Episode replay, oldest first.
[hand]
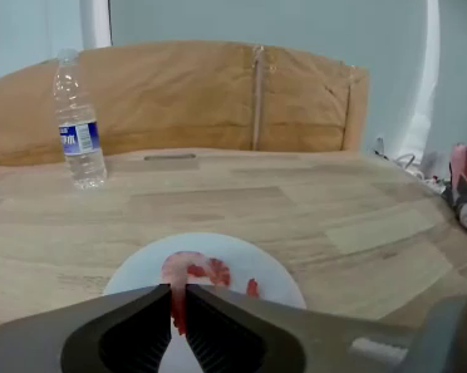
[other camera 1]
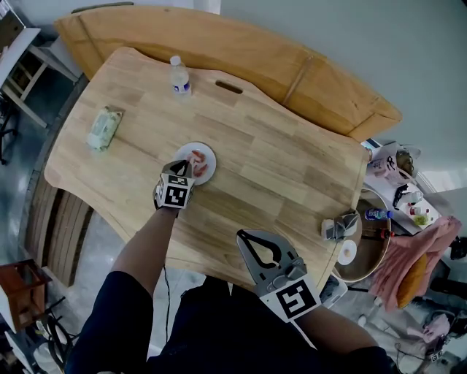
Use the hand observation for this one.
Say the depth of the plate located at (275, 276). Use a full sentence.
The plate located at (275, 276) has a depth from the camera of 15.9 cm.
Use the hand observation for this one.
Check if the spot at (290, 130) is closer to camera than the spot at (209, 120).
No.
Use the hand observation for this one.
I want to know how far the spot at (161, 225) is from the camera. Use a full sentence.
The distance from the camera to the spot at (161, 225) is 21.6 cm.
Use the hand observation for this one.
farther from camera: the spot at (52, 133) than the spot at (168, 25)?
No.
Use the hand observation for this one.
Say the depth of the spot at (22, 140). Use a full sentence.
The picture puts the spot at (22, 140) at a depth of 32.4 cm.
